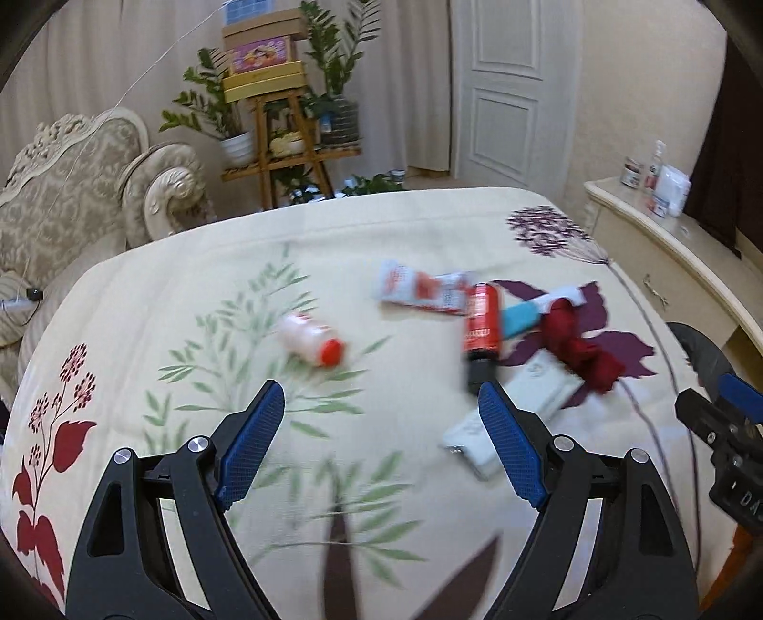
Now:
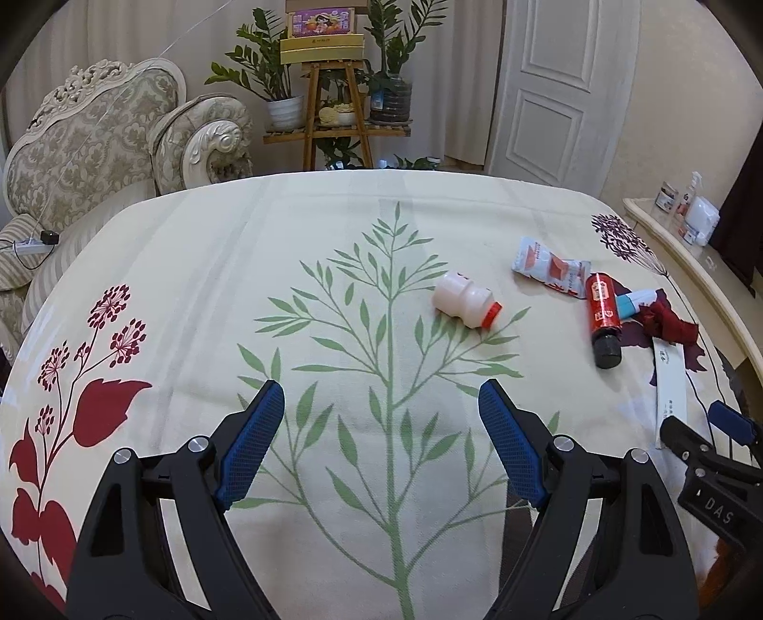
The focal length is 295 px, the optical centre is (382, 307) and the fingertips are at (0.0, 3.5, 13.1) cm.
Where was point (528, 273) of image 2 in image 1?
[390, 299]
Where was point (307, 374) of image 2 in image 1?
[184, 413]
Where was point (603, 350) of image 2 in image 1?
[466, 377]
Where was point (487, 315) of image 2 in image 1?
[323, 353]
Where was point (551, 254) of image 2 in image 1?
[419, 273]
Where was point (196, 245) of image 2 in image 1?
[130, 306]
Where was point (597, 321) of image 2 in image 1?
[467, 342]
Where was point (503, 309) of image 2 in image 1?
[353, 342]
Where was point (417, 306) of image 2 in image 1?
[277, 347]
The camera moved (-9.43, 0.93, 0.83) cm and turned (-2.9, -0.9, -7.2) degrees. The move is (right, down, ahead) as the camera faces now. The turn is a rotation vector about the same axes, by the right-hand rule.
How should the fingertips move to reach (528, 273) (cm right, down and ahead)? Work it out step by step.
Match in image 1: (390, 299)
Lens distortion: too large to triangulate
Depth ≈ 19.3 cm
Right of the camera ≈ 10.5 cm
Down from the camera ≈ -2.4 cm
From the fingertips = (right, down, depth) - fingertips = (10.5, -2.4, 19.3) - (0.0, 3.5, 13.1) = (10.5, -5.9, 6.2) cm
Between the fingers? no
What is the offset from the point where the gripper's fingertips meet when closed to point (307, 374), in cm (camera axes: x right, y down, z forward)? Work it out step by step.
Match in image 1: (184, 413)
Lens distortion: too large to triangulate
Depth ≈ 14.9 cm
Right of the camera ≈ -4.0 cm
Down from the camera ≈ 3.5 cm
From the fingertips = (right, down, depth) - fingertips = (-4.0, 3.5, 14.9) - (0.0, 3.5, 13.1) = (-4.0, 0.0, 1.8) cm
Between the fingers? no
